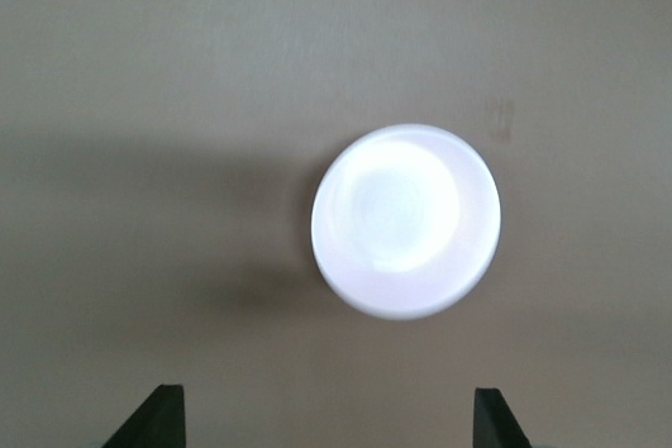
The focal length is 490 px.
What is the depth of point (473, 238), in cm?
33.4
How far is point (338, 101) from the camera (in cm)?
31.5
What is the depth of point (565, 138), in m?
0.35
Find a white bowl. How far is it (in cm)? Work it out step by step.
Location: (406, 213)
Opposite edges: (406, 124), (406, 318)
Span in the image = 318 − 124 = 194 px
True span ≈ 13.2 cm
Depth = focal length × true span / span in the image = 490 × 13.2 / 194 = 33.3 cm
